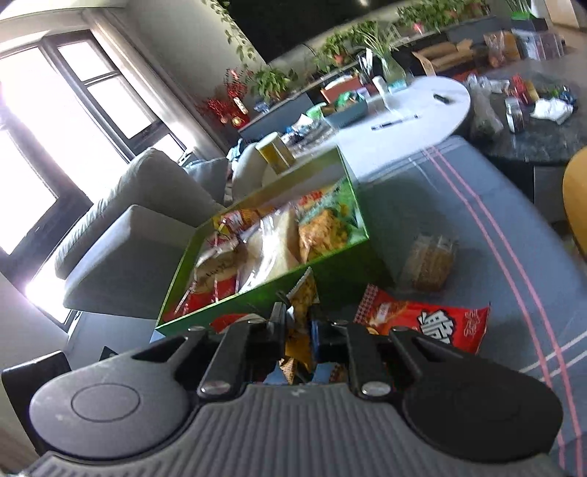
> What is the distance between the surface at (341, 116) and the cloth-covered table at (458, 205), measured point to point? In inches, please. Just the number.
25.3
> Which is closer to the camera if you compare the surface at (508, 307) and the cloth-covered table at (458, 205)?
surface at (508, 307)
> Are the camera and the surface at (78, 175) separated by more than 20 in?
Yes.
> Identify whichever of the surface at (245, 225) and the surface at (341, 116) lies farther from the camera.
surface at (341, 116)
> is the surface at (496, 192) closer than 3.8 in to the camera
No.
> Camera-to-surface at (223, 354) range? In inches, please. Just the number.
2.8
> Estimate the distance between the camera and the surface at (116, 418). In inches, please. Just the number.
1.5
